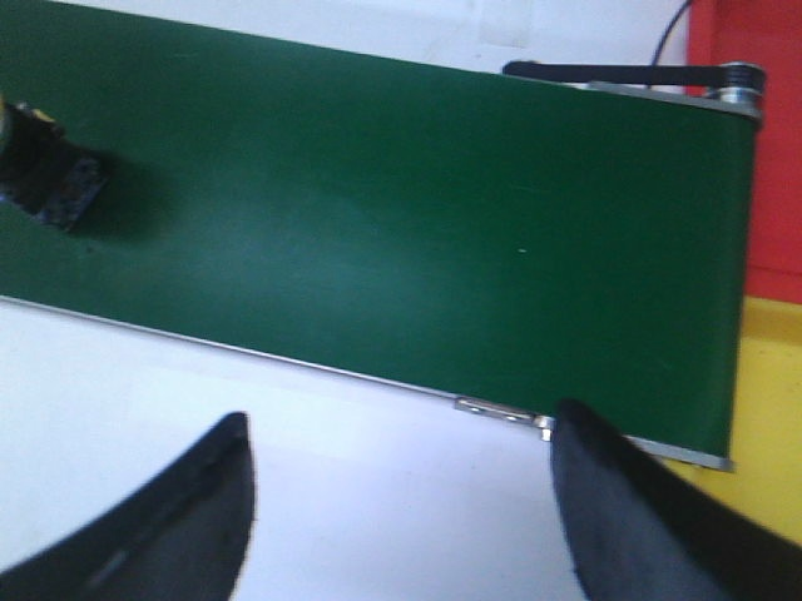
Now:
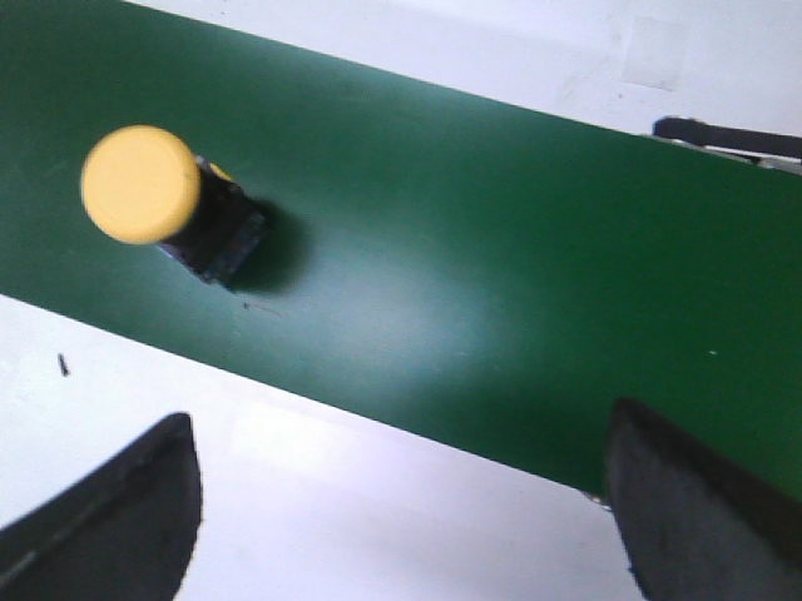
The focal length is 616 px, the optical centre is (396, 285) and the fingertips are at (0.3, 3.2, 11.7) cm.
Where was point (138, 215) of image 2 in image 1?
out of view
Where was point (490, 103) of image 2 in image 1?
[314, 49]
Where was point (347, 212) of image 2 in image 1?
[188, 158]
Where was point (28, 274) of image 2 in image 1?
out of view
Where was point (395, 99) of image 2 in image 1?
[222, 52]
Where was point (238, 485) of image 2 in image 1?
[138, 445]
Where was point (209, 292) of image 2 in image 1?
[52, 239]
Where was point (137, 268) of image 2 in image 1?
out of view
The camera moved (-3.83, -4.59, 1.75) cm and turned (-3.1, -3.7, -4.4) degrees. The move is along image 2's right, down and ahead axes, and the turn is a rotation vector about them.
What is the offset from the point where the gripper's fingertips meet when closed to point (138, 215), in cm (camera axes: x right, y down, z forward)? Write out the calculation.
Match in image 1: out of view, so can't triangulate
Estimated depth ≈ 19.1 cm
Right of the camera = (x - centre x) × depth / focal length = (138 - 396) × 19.1 / 616 = -8.0 cm
Down from the camera = (y - centre y) × depth / focal length = (215 - 285) × 19.1 / 616 = -2.2 cm
From the fingertips = (right, down, depth) - fingertips = (-8.0, -2.2, 19.1) - (0.3, 3.2, 11.7) = (-8.3, -5.4, 7.4) cm
Between the fingers? no
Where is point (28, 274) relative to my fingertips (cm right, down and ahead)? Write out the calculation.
Match in image 1: out of view, so can't triangulate
Estimated depth ≈ 27.9 cm
Right of the camera ≈ -16.5 cm
Down from the camera ≈ -0.5 cm
From the fingertips = (right, down, depth) - fingertips = (-16.5, -0.5, 27.9) - (0.3, 3.2, 11.7) = (-16.8, -3.7, 16.2) cm
Between the fingers? no
